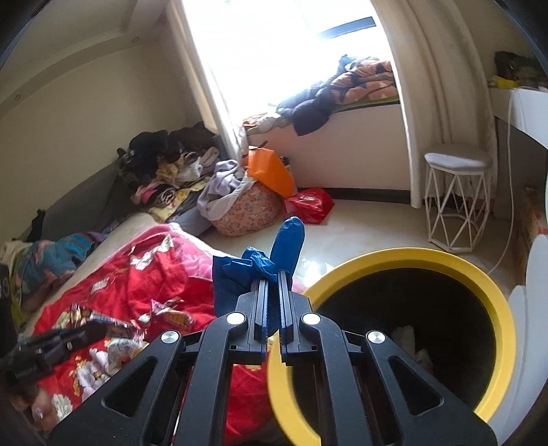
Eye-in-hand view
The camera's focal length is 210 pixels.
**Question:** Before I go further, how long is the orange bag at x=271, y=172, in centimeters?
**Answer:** ~43.0 centimeters.

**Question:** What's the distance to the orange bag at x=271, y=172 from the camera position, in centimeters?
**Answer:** ~148.1 centimeters.

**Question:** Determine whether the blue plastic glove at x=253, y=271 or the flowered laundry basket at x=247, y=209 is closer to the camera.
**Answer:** The blue plastic glove.

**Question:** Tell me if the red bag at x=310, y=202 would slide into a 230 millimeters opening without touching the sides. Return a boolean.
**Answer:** False

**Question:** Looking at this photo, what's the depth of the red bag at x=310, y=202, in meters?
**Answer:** ~1.438 meters.

